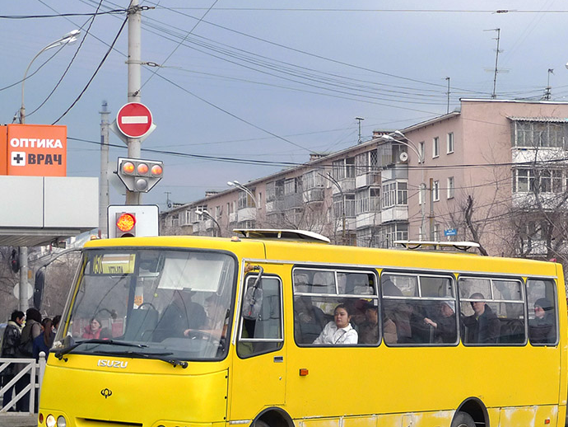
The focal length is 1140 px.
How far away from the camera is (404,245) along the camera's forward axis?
48.5 ft

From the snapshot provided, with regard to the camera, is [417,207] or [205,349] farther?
[417,207]

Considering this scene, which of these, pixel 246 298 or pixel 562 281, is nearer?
pixel 246 298

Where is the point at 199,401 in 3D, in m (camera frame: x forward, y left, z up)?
(10.28, 0.76, -1.70)

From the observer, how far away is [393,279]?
42.0ft

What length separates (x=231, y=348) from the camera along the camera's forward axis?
10.6 metres

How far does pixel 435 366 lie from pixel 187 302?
3691 millimetres

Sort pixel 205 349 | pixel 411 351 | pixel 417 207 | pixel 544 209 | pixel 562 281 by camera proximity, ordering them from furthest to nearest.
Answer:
pixel 417 207
pixel 544 209
pixel 562 281
pixel 411 351
pixel 205 349

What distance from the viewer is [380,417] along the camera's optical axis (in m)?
12.4

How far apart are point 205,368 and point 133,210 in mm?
6312

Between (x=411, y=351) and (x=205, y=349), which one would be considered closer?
(x=205, y=349)

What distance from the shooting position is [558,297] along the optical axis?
15.4m

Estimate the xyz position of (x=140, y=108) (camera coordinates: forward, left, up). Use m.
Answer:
(18.02, 2.26, 1.65)

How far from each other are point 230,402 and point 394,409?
2.66 m

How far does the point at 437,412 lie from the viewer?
13161 millimetres

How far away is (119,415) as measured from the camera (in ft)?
34.5

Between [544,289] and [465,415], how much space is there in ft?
7.89

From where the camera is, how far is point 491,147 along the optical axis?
225ft

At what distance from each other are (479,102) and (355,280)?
189ft

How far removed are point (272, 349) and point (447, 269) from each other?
332 centimetres

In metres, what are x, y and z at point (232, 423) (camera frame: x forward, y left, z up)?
(10.54, 0.48, -1.94)

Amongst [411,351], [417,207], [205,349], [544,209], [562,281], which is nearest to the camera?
[205,349]

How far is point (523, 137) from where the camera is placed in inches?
2714
